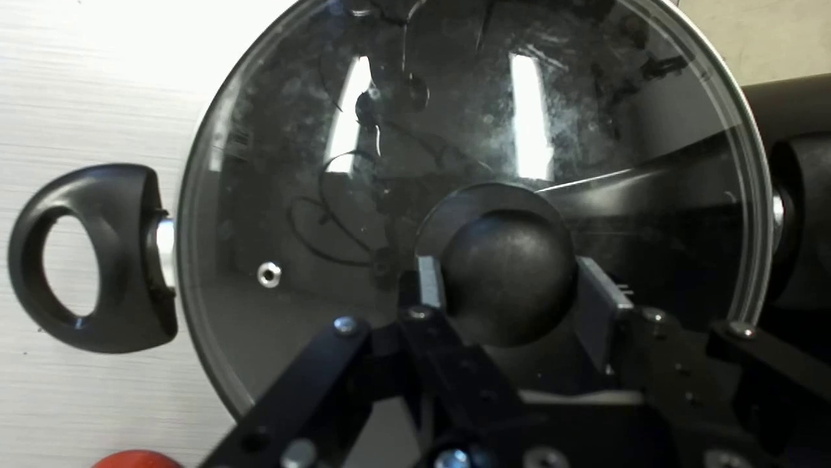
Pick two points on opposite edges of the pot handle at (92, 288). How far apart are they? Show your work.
Physical size ≈ 7.8 cm
Edge pixels: (80, 170), (99, 352)
Size in the image = √((99 − 80)² + (352 − 170)²) = 183 px
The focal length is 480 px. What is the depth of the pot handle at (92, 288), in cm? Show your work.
Depth = focal length × physical size / size in the image = 480 × 7.8 / 183 = 20.5 cm
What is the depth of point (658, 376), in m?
0.095
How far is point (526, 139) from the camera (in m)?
0.202
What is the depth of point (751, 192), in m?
0.211
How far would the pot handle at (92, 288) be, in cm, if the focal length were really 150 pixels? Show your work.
Depth = focal length × physical size / size in the image = 150 × 7.8 / 183 = 6.4 cm
